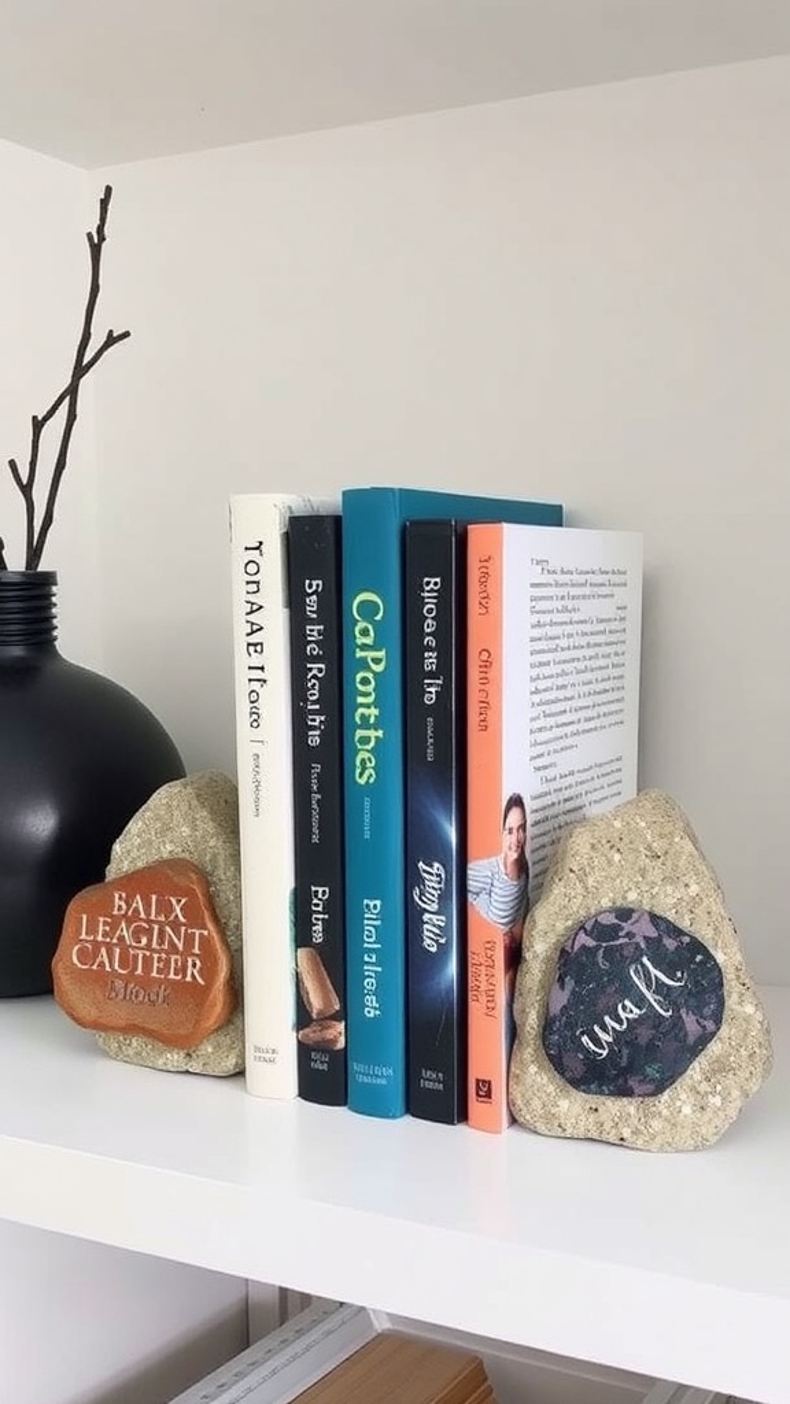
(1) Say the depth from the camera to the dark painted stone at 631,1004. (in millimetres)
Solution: Approximately 770 mm
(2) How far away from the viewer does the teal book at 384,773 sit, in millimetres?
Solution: Approximately 807 mm
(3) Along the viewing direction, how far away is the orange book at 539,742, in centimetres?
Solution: Approximately 82.4 cm
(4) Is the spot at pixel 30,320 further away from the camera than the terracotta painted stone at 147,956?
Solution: Yes
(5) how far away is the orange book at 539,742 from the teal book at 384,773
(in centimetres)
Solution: Approximately 6.2 cm
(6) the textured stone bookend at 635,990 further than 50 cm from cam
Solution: Yes
